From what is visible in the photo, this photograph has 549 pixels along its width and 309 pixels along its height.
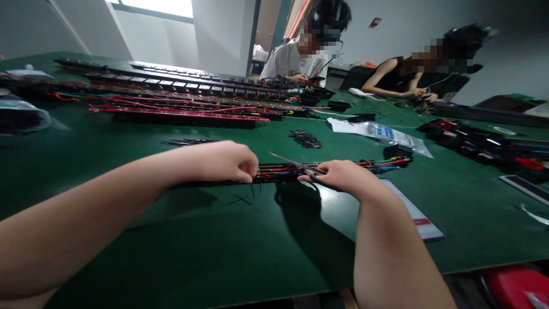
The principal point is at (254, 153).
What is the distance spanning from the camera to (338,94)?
1.061 m

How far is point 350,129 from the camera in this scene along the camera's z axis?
576mm

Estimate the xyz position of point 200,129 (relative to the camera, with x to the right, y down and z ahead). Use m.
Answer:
(-0.174, -0.102, 0.440)

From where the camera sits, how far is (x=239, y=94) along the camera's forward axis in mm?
653

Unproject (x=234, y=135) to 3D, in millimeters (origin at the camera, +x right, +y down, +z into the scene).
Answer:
(-65, -81, 442)

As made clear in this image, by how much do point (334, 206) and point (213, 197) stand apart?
0.824ft

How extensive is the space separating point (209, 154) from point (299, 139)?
1.244ft

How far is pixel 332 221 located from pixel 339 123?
0.532 meters

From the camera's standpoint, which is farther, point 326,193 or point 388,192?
point 326,193

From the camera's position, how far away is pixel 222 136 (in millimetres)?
426

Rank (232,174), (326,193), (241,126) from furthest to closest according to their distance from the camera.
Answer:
(241,126) > (326,193) > (232,174)

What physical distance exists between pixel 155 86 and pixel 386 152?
38.58 inches

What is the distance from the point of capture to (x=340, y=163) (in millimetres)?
248

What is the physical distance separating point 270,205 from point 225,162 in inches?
6.95

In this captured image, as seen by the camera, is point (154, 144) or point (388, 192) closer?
point (388, 192)

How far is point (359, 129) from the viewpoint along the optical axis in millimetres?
577

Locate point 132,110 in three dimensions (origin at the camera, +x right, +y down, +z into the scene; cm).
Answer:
(-36.3, -17.3, 40.6)

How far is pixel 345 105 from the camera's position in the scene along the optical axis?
70.4 cm

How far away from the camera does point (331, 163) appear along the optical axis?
0.838 feet

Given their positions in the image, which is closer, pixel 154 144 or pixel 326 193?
pixel 326 193

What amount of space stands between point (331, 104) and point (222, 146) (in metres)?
0.775

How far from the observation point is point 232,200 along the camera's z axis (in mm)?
268

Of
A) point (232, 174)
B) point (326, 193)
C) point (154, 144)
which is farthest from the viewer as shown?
point (154, 144)
